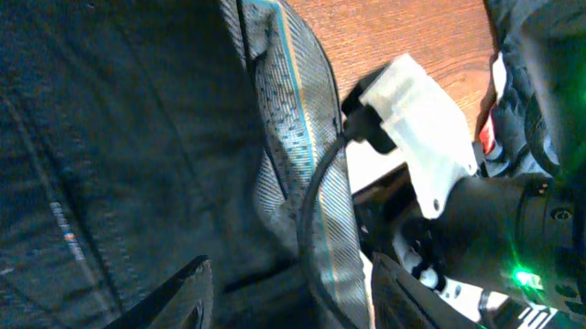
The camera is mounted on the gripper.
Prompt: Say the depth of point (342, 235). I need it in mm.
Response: 189

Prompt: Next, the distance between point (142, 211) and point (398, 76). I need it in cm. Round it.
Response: 17

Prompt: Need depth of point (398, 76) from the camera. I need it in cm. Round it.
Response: 15

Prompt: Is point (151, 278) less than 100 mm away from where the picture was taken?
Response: nope

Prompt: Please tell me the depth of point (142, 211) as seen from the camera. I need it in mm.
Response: 184

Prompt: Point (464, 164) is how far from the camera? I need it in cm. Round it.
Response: 16

